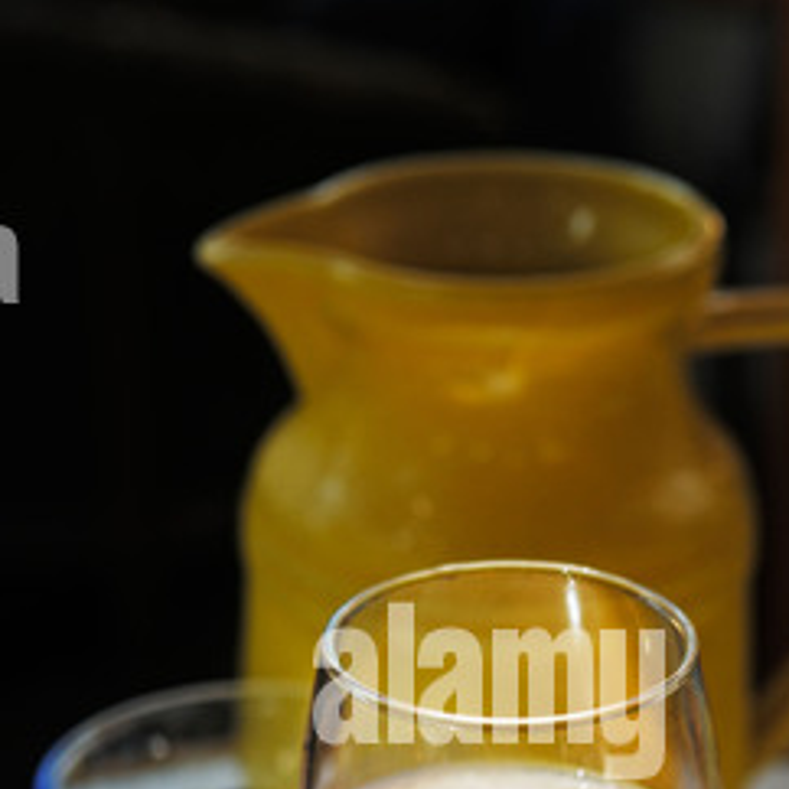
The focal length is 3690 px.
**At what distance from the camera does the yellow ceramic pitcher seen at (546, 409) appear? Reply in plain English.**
It's roughly 0.792 m from the lens.

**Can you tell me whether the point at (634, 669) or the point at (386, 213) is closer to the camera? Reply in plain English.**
The point at (634, 669).

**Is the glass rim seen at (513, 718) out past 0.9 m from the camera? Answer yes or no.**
No.

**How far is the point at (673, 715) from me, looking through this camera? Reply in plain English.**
I'd estimate 0.655 m.

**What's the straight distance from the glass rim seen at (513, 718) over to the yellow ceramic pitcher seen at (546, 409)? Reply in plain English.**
approx 0.167 m

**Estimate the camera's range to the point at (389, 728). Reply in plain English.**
0.651 m or so.

